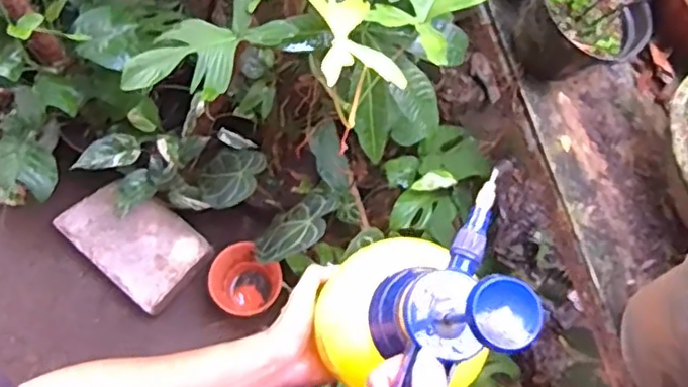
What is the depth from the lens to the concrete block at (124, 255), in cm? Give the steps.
Edge pixels: (83, 198), (181, 288)
Real size across the view ~ 30.5 cm
Size in the image = sqrt((181 - 83)**2 + (288 - 198)**2) = 133 px
Focal length ~ 630 px
Distance from the camera = focal length * real size / size in the image = 630 * 30.5 / 133 = 144.5 cm
